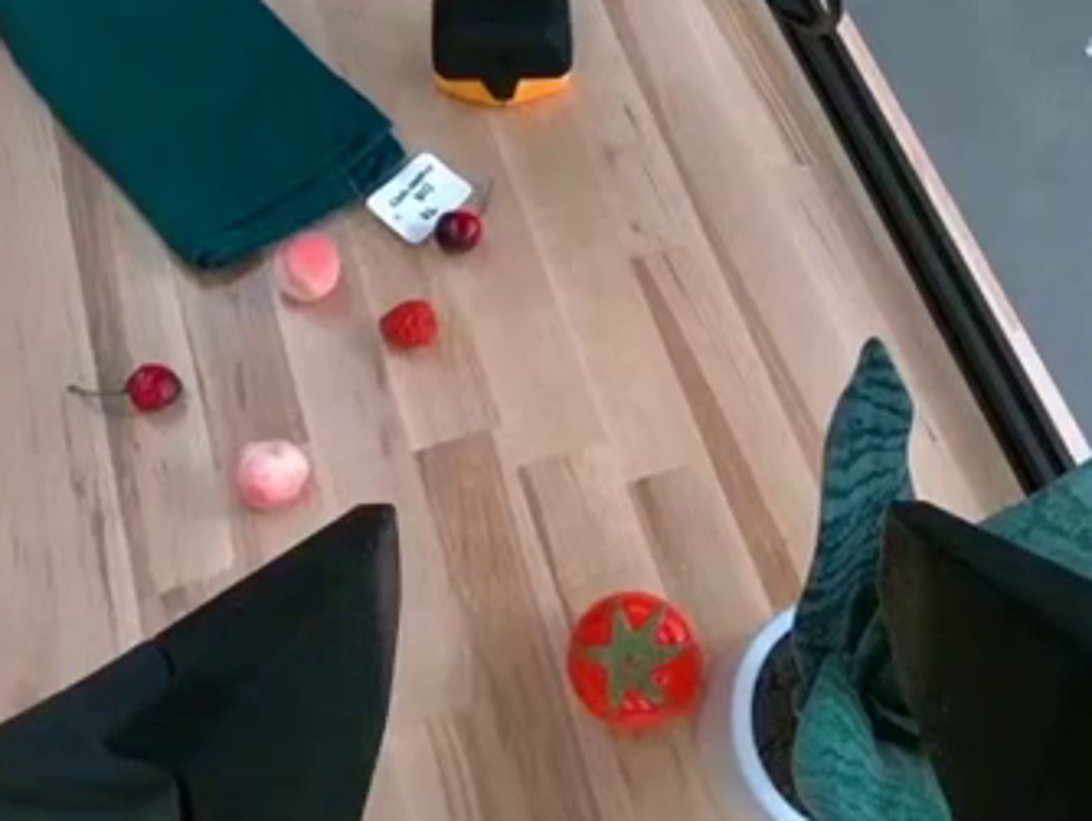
Q1. Would a gripper moving from the tomato seen at (x=639, y=662) to the small white tag seen at (x=426, y=188) need to go rightward in the frame?
A1. no

Q2. If a vertical crop line were drawn between the tomato seen at (x=639, y=662) and the small white tag seen at (x=426, y=188), which side, right or left, should you keep to retain the tomato seen at (x=639, y=662)?
A2. right

